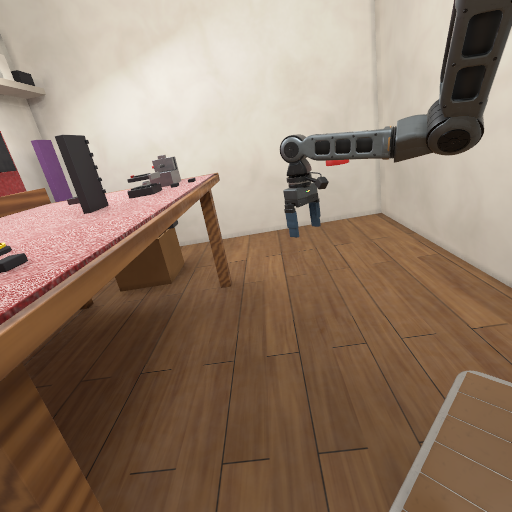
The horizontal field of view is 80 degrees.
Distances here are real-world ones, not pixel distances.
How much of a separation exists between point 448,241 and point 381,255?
39.8 cm

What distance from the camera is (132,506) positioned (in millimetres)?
814

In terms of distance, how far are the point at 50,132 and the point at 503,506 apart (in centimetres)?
358.7

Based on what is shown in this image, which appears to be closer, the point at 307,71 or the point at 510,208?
the point at 510,208

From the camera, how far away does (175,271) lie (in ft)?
7.687

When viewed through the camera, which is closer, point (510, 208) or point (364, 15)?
point (510, 208)

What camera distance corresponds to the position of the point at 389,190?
2.693m

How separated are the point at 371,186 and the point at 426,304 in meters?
1.735

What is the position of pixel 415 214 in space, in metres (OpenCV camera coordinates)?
(1.201, -0.312, 2.276)

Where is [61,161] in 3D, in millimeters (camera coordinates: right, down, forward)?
(-1835, -892, 2852)

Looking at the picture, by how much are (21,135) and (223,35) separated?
188.9 centimetres

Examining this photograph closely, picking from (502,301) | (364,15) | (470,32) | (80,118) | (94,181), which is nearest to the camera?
(470,32)

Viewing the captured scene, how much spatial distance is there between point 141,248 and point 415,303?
1317mm

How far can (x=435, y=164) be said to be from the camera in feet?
6.244

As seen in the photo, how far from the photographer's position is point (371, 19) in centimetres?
243.0

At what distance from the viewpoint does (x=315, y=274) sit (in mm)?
1946

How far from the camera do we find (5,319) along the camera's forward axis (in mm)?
335

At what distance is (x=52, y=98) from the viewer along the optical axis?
266.6 cm

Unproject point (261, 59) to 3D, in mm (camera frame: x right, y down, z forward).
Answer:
(46, -1650, 2538)

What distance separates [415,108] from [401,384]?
1.840 metres

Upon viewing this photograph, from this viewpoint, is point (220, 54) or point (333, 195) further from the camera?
point (333, 195)

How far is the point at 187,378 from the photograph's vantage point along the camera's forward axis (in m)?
1.246

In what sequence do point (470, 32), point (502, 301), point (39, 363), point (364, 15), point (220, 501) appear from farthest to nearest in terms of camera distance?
point (364, 15) > point (39, 363) > point (502, 301) > point (220, 501) > point (470, 32)
